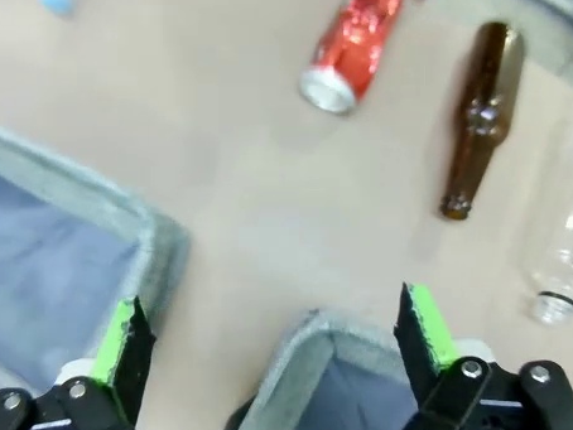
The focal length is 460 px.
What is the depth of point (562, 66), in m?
1.387
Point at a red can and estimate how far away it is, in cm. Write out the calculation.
Location: (336, 82)
Endpoints: (328, 30), (381, 57)
Apparent size = √((381 − 328)² + (57 − 30)²) = 59 px
Actual size ≈ 5.0 cm
Distance = focal length × actual size ÷ apparent size = 460 × 5.0 ÷ 59 = 39.0 cm
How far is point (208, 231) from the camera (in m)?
0.378
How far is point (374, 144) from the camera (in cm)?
39.3
